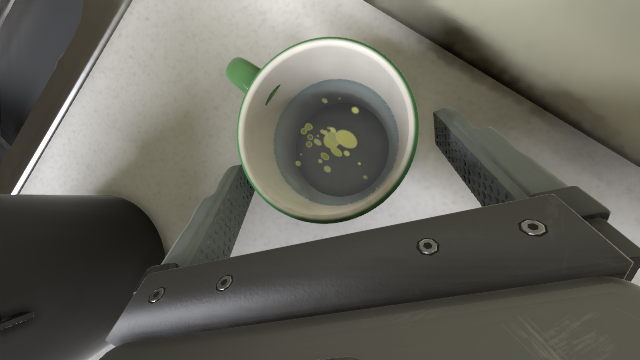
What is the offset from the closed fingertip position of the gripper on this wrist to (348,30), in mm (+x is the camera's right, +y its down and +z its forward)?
(14, -103, 53)

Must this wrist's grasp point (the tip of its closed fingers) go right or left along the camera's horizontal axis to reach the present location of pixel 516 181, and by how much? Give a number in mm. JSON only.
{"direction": "right", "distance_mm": 52}

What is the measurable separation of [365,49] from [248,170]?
0.235 ft

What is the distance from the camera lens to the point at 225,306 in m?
0.06

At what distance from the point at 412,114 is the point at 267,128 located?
7.6 centimetres

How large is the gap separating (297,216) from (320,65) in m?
0.07

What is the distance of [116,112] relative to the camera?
24.9cm

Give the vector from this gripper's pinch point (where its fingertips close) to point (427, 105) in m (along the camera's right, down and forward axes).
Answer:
(0.071, -0.040, 0.040)

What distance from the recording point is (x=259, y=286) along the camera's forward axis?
62mm

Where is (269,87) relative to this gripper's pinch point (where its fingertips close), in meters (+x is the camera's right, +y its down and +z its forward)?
(-0.033, -0.029, -0.027)

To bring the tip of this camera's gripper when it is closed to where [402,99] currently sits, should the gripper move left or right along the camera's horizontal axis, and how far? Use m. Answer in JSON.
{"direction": "right", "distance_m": 0.025}

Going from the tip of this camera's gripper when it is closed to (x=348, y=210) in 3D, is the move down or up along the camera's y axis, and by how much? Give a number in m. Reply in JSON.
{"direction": "down", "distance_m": 0.028}

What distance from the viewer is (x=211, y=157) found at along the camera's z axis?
0.746ft

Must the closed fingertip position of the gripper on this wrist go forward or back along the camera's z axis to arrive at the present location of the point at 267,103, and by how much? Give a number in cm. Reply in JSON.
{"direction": "back", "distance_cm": 2.1}

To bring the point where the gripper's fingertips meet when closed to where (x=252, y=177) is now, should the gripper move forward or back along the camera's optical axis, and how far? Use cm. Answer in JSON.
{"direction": "back", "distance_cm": 3.6}

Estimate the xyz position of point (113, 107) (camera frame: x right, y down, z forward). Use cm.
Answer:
(-19.9, -7.0, 25.0)

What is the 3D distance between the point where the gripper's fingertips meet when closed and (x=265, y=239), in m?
0.11

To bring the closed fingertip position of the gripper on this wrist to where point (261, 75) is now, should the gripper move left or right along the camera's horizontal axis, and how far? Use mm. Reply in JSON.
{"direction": "left", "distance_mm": 35}

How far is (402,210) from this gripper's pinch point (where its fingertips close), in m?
0.08

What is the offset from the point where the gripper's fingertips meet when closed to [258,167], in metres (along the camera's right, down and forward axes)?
(-0.038, 0.009, -0.027)
